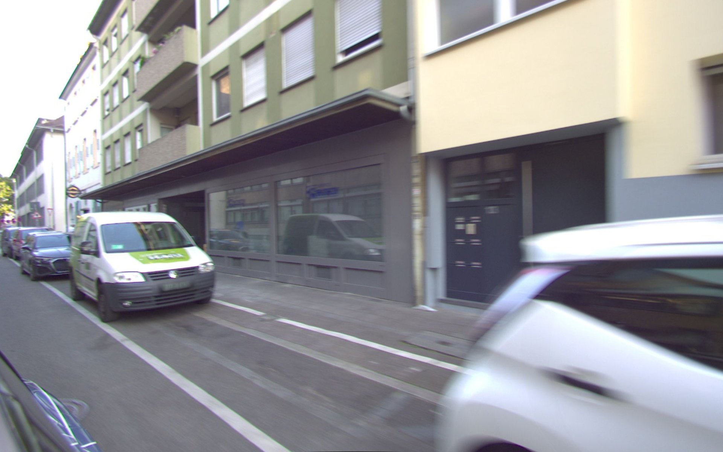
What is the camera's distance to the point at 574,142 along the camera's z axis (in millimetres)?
4592

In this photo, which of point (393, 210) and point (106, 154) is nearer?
point (393, 210)

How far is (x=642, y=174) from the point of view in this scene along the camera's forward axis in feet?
13.0

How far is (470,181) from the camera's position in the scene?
628 centimetres

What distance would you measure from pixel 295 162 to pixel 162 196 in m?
8.52

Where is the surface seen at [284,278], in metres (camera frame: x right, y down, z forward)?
(-1.67, 1.22, 8.73)

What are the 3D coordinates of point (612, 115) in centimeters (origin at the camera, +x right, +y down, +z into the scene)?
(268, -111, 393)

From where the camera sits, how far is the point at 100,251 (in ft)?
20.6

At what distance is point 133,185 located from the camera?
14.4 metres

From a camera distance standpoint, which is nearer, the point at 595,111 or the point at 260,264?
the point at 595,111

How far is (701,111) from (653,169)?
62 centimetres

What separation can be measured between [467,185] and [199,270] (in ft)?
15.7

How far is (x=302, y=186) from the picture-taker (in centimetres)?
824

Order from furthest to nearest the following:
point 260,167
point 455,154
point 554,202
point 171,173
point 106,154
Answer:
1. point 106,154
2. point 171,173
3. point 260,167
4. point 455,154
5. point 554,202

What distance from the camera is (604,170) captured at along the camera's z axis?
4417mm

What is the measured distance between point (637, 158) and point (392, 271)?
12.2ft

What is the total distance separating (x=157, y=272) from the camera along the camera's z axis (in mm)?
5911

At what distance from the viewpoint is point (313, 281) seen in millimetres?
7946

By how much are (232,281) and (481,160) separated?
6.64 m

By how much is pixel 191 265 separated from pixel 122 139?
1569 cm

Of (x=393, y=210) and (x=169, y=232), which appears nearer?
(x=393, y=210)

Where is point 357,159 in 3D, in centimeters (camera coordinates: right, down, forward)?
(4, -118, 700)

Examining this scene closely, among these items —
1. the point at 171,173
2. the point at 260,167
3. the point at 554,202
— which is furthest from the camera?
the point at 171,173
